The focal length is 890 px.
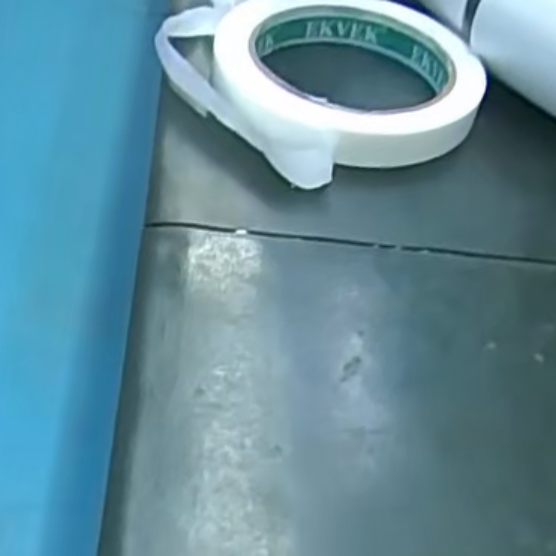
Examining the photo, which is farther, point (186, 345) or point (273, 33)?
point (273, 33)

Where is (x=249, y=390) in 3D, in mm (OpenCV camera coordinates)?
(-8, 31, 247)

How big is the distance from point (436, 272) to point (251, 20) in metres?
0.14

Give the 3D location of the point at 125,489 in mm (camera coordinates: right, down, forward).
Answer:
(-38, 53, 217)

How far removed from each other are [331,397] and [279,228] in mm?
74

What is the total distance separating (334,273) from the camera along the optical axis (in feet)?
0.94

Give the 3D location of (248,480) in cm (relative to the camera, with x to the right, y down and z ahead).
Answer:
(-0.8, 5.2, 22.7)

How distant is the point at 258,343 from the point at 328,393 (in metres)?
0.03

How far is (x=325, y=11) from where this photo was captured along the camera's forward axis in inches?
15.15

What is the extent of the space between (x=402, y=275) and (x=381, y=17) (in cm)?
14.2

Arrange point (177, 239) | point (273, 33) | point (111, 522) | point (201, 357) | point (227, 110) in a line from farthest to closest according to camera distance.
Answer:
point (273, 33), point (227, 110), point (177, 239), point (201, 357), point (111, 522)

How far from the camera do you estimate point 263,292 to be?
27.6 centimetres

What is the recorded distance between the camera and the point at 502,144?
13.83 inches

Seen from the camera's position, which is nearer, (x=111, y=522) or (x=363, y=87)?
(x=111, y=522)

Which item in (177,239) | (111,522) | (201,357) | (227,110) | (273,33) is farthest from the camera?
(273,33)

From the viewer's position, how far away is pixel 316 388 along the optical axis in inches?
9.81

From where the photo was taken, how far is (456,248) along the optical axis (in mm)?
305

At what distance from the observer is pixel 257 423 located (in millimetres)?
238

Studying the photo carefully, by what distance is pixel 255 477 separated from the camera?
0.23m

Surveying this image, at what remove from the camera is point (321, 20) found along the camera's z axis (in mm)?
384

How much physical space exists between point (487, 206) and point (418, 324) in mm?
66

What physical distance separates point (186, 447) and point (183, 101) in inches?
6.27

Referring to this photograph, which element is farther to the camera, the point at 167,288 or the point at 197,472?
the point at 167,288
